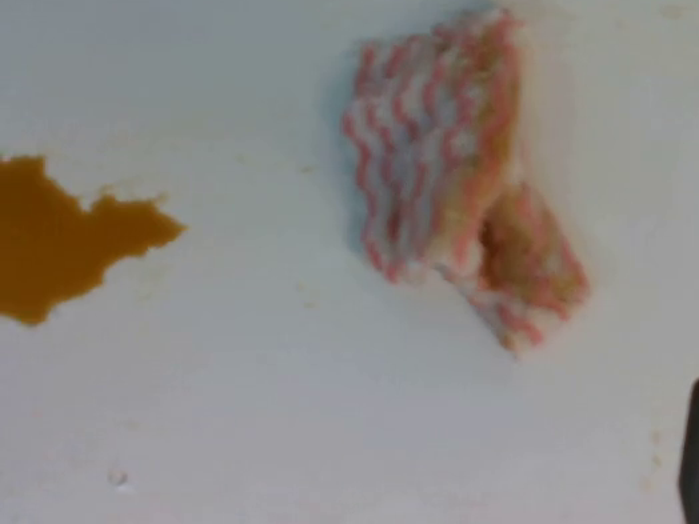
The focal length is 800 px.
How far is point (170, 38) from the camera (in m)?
0.36
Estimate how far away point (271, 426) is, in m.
0.33
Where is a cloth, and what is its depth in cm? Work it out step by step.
Pixel: (454, 170)
Endpoints: (416, 34), (492, 330)
Span in pixels = sqrt((492 - 416)^2 + (330 - 34)^2) = 306 px
Real span ≈ 12.4 cm
Depth = focal length * real span / span in pixels = 800 * 12.4 / 306 = 32.4 cm
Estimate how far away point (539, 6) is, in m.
0.33
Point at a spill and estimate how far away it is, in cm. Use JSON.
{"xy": [60, 236], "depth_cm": 36.1}
